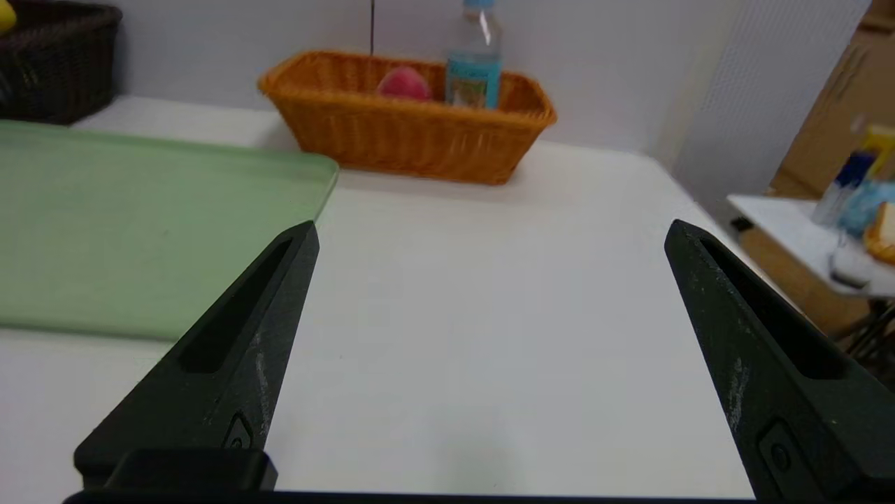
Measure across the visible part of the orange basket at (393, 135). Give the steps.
True size ≈ 25.4 cm
Edges: (273, 101), (541, 132)
Size in the image = √((541 - 273)² + (132 - 101)²) = 270 px
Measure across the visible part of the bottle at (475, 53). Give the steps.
True size ≈ 6.1 cm
Edges: (449, 51), (501, 55)
Size in the image = √((501 - 449)² + (55 - 51)²) = 52 px
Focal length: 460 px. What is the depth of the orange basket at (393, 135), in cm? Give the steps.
Depth = focal length × true size / size in the image = 460 × 25.4 / 270 = 43.3 cm
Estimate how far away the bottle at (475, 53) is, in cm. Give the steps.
Depth = focal length × true size / size in the image = 460 × 6.1 / 52 = 54.0 cm
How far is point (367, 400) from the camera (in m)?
0.228
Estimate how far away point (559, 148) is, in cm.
63.7
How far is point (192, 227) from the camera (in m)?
0.334
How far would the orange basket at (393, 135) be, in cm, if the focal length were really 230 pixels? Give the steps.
Depth = focal length × true size / size in the image = 230 × 25.4 / 270 = 21.6 cm
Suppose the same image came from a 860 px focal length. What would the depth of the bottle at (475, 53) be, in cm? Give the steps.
Depth = focal length × true size / size in the image = 860 × 6.1 / 52 = 100.9 cm
